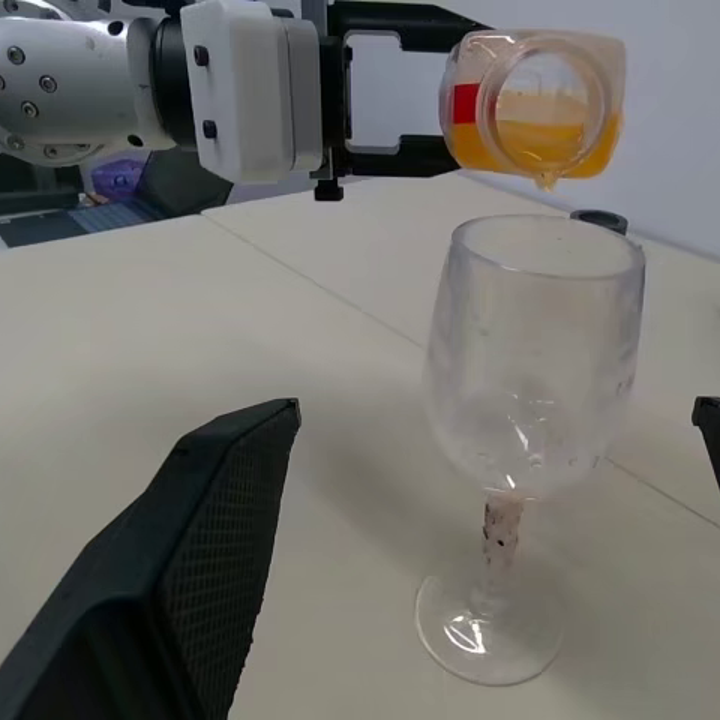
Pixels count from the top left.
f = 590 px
- Tell me how wide the drink is.
- 2.1 inches.
